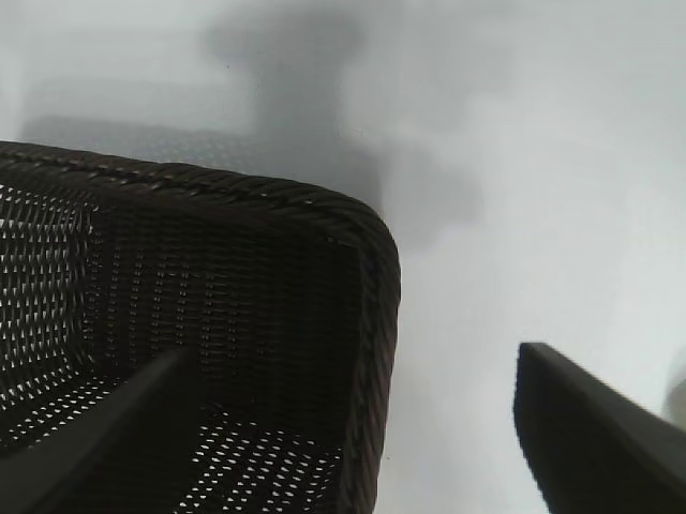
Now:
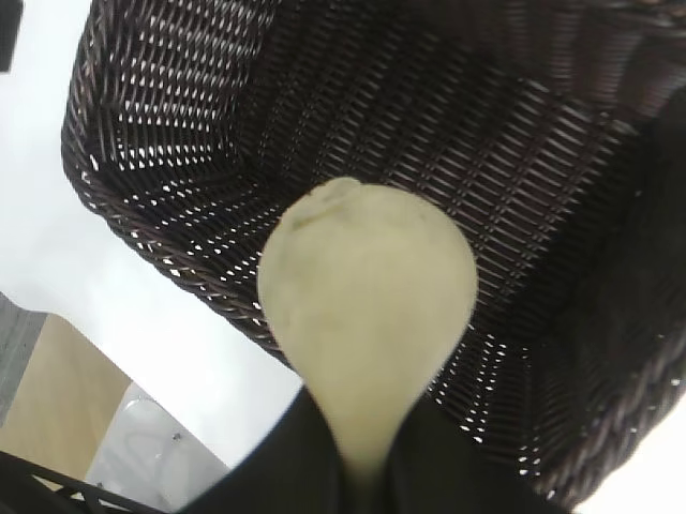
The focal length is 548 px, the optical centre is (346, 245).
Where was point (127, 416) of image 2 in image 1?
out of view
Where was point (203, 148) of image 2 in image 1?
[63, 369]
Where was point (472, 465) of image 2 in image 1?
on the gripper
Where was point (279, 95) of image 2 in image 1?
[111, 302]
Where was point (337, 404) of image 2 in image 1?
moved
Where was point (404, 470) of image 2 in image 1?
on the gripper
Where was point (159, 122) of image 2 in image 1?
[10, 366]
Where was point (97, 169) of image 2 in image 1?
out of view
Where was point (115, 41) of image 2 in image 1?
out of view
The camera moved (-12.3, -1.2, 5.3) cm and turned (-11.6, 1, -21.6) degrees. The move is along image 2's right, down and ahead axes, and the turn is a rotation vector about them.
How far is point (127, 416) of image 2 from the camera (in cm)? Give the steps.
In image 1: out of view, so can't triangulate
Depth: about 63.5 cm
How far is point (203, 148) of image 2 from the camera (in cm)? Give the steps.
In image 1: (63, 369)
Lens distortion: small
Corrected for the turn = (63, 369) rotated by (11.6, -1, 21.6) degrees = (47, 145)
Parallax in x = 47 - 203 = -156 px
Pixels from centre = 47 - 346 = -299 px
Depth = (focal length * move right - pixels from centre * move ahead) / parallax = (548 * (-12.3) - (-299) * 5.3) / (-156) = (-6740.4 - (-1584.7)) / (-156) = -5155.7 / (-156) = 33.0 cm
